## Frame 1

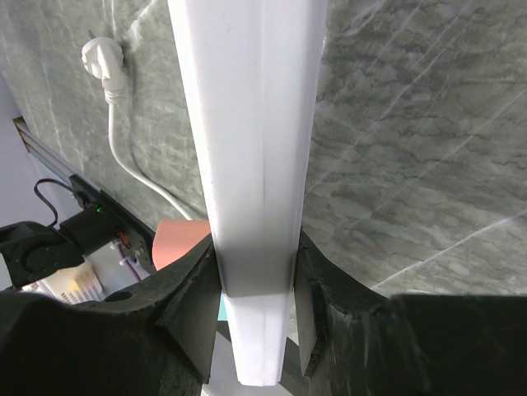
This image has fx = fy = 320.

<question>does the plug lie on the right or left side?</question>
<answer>left</answer>
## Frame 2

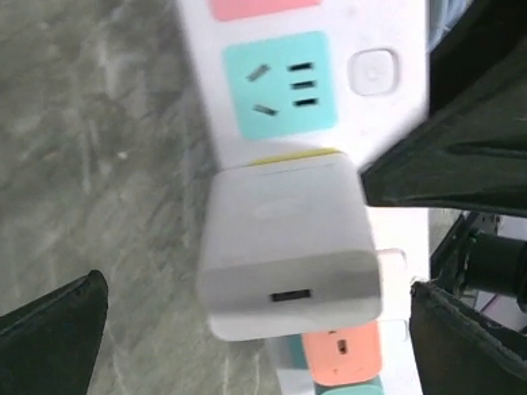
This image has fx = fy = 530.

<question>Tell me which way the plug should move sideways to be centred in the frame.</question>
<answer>left</answer>
